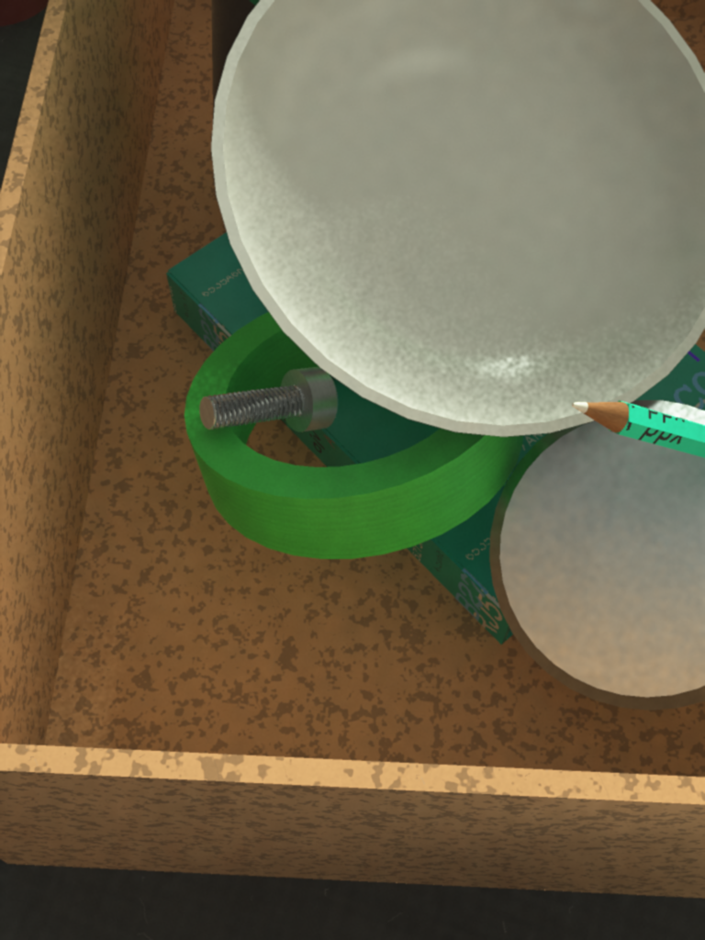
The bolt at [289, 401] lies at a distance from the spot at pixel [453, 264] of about 6.3 cm.
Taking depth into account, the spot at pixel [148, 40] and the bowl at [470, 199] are 19.2 cm apart.
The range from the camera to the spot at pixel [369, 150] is 33.6 cm.
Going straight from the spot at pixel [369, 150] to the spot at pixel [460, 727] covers 17.9 cm.
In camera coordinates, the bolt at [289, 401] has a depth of 34.0 cm.
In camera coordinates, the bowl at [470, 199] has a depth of 34.1 cm.
